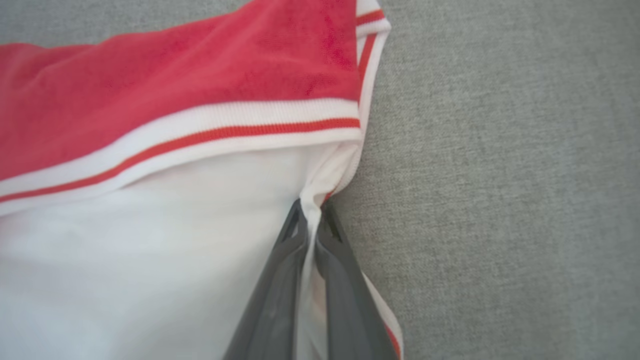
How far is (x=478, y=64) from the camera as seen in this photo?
0.323 feet

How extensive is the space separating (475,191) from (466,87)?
0.043 meters

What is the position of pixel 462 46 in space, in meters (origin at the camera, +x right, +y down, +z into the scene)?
(0.059, -0.063, 0.100)

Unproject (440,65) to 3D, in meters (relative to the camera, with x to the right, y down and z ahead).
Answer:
(0.049, -0.055, 0.099)

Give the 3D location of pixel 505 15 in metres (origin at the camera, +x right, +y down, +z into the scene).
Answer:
(0.080, -0.080, 0.102)

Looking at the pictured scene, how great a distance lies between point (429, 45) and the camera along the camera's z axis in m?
0.101

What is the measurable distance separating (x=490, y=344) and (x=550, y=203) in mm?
57

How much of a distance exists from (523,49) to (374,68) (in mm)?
65

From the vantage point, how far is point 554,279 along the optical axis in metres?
0.087

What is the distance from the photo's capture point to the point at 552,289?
3.40 inches

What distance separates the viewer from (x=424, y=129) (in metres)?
0.095

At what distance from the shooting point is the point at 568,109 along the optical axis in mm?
94

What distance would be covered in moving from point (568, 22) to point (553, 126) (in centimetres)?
5.3

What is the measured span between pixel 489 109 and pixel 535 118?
0.062 ft

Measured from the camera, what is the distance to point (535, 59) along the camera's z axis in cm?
9.8

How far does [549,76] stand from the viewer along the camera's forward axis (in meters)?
0.097

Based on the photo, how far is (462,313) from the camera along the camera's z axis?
0.087 m

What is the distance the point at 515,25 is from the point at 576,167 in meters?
0.065
